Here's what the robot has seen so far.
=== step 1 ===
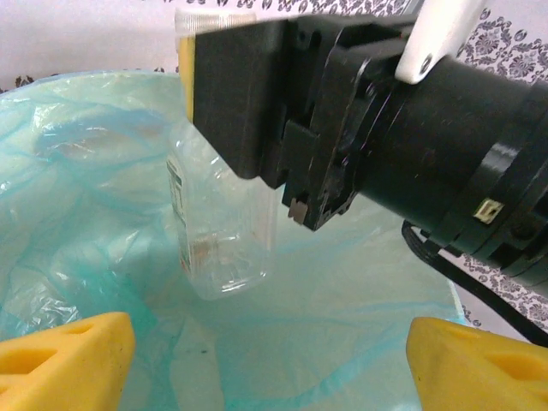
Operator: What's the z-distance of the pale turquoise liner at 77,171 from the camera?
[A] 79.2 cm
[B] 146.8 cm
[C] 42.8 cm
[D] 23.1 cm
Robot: D
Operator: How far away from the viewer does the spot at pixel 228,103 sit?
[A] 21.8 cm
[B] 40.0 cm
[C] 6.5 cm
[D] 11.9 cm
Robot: D
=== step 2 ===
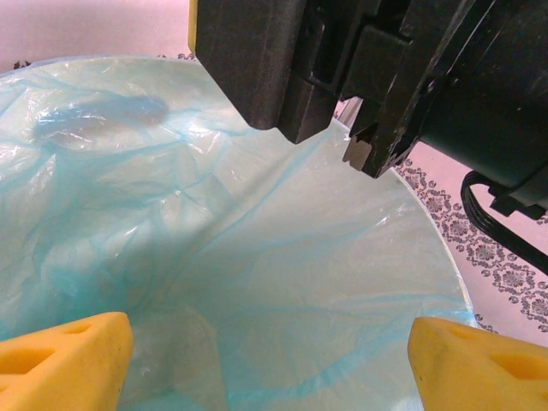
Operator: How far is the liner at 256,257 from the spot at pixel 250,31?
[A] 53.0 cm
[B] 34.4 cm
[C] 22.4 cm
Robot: C
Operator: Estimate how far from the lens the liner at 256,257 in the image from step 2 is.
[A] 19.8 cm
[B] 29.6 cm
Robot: B
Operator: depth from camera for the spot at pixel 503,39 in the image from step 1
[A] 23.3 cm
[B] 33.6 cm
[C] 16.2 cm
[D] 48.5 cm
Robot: D
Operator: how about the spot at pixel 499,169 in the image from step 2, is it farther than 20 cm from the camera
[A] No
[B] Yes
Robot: A
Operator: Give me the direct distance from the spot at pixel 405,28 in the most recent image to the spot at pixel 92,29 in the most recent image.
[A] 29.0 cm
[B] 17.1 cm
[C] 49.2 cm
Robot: A
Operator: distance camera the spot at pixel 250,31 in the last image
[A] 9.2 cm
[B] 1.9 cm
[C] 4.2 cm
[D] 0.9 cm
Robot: A
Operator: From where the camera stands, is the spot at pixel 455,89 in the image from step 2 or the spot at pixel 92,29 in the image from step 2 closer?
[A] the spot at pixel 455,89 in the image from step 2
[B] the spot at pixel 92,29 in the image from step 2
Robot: A
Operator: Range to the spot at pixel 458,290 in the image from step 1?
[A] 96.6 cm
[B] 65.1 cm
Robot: B
